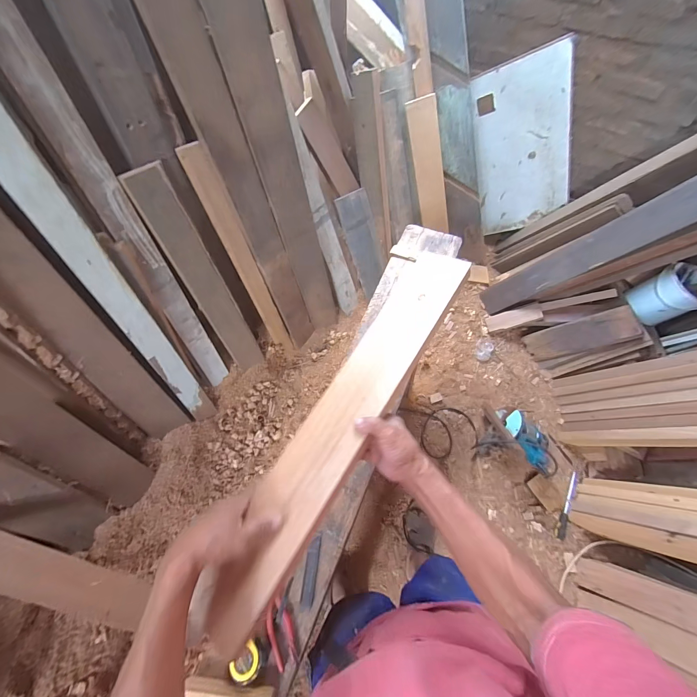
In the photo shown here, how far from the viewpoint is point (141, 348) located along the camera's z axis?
859 millimetres

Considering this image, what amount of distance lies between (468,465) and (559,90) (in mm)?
1410

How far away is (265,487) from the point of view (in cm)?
48.7

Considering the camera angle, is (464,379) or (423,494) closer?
(423,494)

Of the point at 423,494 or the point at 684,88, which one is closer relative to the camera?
the point at 423,494

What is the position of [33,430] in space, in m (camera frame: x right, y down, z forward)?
(-0.717, 0.187, 0.720)

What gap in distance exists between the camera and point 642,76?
1.018 m

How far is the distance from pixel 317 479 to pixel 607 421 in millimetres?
1277

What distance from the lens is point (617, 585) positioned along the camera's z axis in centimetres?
101.2

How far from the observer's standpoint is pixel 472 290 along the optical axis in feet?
4.955

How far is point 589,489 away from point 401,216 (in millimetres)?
1298

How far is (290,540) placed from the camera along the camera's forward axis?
44.3 centimetres

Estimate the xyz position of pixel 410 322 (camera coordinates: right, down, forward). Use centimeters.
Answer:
(11.6, -4.8, 59.2)

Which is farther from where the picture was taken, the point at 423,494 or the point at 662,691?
the point at 423,494

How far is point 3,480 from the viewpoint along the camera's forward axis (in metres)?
0.650

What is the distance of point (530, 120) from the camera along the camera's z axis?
118.9cm

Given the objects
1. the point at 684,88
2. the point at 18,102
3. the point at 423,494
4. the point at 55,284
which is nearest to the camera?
the point at 423,494

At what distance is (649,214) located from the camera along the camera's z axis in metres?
0.957

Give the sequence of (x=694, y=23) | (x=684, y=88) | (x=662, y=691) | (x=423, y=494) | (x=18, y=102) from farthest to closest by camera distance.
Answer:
(x=684, y=88), (x=694, y=23), (x=18, y=102), (x=423, y=494), (x=662, y=691)

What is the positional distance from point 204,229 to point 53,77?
15.12 inches

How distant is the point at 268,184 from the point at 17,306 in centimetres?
63.7

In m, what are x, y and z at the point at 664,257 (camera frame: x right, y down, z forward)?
(1.077, -0.311, 1.078)

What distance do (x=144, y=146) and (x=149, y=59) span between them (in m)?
0.160
